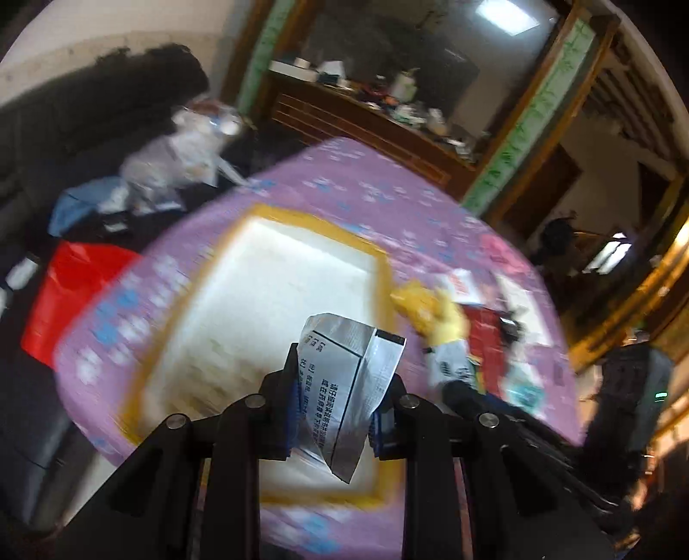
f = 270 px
Operator: Work out how far the wooden cabinet at x=366, y=125 is from the camera's viewpoint. No need to be exact.
Robot: That's 43 inches.
Operator: In this picture, how far from the camera is the silver foil packet at x=345, y=379? No need to be exact.
Robot: The depth is 3 inches.
Operator: Which is at less depth: the surface at x=269, y=382 or the surface at x=293, y=178?
Robot: Going with the surface at x=269, y=382.
Operator: The silver foil packet at x=345, y=379 is how far from the surface at x=106, y=272? No need to be exact.
Robot: It's about 24 inches.
Operator: Which is nearer to the camera, would you say: the surface at x=512, y=165 or the surface at x=195, y=218?
Robot: The surface at x=195, y=218, it seems.
Operator: The surface at x=191, y=399 closer than 9 inches to the lens?
Robot: yes
Operator: Is the separation between the surface at x=106, y=272 and the camera under 8 inches?
Robot: no
Operator: Could you estimate how far the surface at x=214, y=70 is from the camera? No need to be exact.
Robot: Approximately 42 inches.
